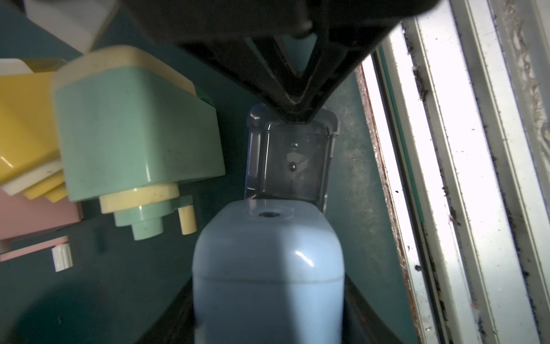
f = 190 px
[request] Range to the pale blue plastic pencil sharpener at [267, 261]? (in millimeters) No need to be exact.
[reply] 64
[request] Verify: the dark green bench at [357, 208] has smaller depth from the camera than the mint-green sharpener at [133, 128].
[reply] nope
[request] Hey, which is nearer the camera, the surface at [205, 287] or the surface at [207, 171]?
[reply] surface at [205, 287]
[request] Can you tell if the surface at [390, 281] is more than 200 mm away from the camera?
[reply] nope
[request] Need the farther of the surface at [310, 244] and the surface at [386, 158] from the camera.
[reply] surface at [386, 158]
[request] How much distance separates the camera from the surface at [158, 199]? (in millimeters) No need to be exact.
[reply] 85
